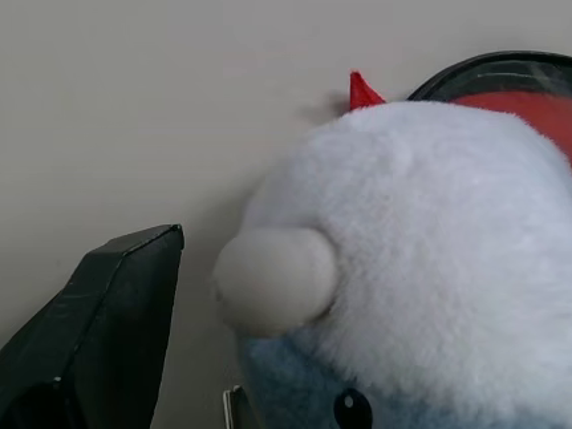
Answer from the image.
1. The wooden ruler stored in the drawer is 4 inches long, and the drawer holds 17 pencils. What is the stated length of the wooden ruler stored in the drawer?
The wooden ruler is stated to be 4 inches long.
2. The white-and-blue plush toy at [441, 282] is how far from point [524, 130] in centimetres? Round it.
approx 5 centimeters
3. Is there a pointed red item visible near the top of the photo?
Yes, a small pointed red item is visible near the top.
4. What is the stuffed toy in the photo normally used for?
Play, comfort or decoration
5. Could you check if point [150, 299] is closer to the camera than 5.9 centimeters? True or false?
false
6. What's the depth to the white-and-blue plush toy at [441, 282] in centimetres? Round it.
Approximately 7 centimeters.
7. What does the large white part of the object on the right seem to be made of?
Soft, fluffy synthetic fur
